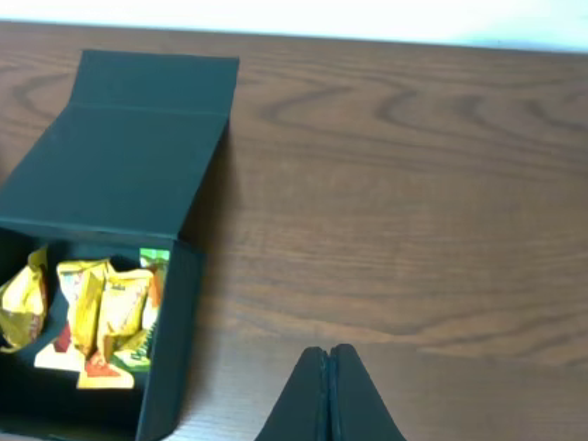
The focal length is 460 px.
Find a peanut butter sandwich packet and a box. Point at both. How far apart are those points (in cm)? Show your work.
Peanut butter sandwich packet: pixel (65, 354), depth ≈ 44.5 cm
Box: pixel (93, 199), depth ≈ 44.8 cm
Offset across the image ≈ 15.5 cm
Depth offset = 44.8 - 44.5 = 0.3 cm
Total distance = √(offset across the image² + depth offset²) = √(15.5² + 0.3²) = 15.5 cm
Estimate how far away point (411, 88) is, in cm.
53.5
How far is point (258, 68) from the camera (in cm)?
55.3
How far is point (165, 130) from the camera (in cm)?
51.5
